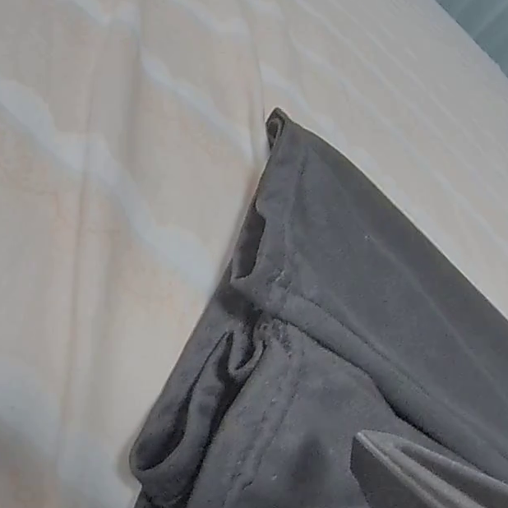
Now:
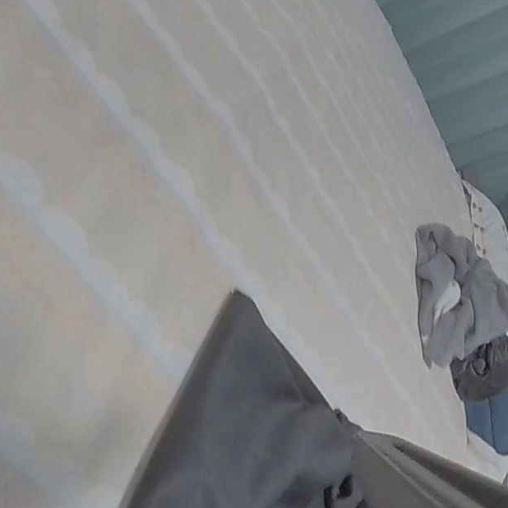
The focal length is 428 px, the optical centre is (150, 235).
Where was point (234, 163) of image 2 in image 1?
out of view
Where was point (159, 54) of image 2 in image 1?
[489, 240]
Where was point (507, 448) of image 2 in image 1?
out of view
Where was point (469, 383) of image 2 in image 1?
out of view
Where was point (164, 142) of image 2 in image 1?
out of view
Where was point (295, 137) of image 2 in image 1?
out of view
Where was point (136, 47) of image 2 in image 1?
[483, 243]
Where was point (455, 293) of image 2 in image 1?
out of view
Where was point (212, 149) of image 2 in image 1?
out of view
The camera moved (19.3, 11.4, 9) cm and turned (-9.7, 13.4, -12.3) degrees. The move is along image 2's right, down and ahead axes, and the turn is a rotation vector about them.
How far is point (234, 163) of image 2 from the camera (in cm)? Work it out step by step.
In image 1: out of view, so can't triangulate
Depth by eye ≈ 28.3 cm
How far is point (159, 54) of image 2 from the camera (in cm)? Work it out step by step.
In image 1: (489, 240)
Lens distortion: too large to triangulate
Depth by eye ≈ 25.6 cm
